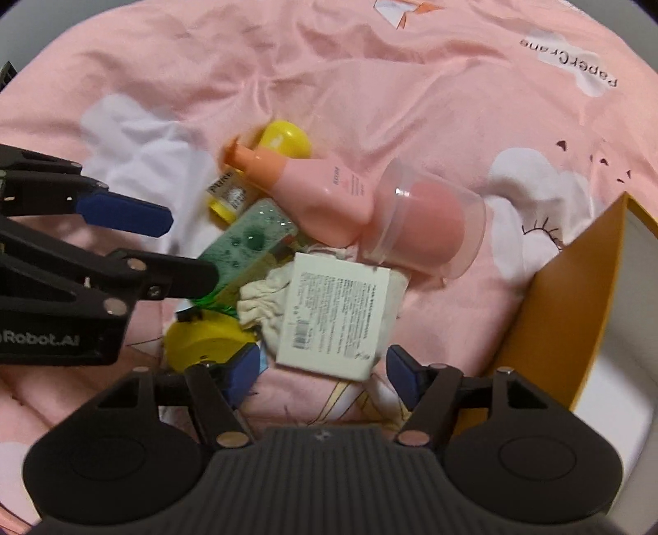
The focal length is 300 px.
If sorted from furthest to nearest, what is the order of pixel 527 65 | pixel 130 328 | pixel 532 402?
1. pixel 527 65
2. pixel 130 328
3. pixel 532 402

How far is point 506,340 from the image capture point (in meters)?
0.178

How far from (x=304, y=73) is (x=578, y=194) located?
249mm

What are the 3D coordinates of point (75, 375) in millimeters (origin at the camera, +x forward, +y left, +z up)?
(133, 149, -59)

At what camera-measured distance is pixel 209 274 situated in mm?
126

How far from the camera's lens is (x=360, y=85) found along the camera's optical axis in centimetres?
21.9

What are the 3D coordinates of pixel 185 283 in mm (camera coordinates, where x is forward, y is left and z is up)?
(117, 56, -2)

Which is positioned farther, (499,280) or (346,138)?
(346,138)

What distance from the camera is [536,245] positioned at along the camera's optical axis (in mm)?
203

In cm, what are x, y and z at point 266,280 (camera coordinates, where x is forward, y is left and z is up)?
(18.8, 3.5, -0.1)

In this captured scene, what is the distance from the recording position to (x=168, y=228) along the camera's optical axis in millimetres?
159

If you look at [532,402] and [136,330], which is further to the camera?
[136,330]

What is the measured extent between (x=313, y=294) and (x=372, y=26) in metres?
0.274

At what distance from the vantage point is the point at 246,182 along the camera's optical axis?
0.637 feet

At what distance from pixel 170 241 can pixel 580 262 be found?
0.262 metres

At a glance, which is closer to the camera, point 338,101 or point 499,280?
point 499,280

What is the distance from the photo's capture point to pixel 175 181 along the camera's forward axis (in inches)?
7.87

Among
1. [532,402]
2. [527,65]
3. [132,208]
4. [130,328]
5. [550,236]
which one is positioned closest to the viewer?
[532,402]

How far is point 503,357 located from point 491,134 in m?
0.162

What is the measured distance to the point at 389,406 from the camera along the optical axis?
0.588 feet

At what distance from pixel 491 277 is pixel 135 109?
0.289 metres

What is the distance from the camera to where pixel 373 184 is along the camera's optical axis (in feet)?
0.678

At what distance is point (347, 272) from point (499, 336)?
4.45 inches
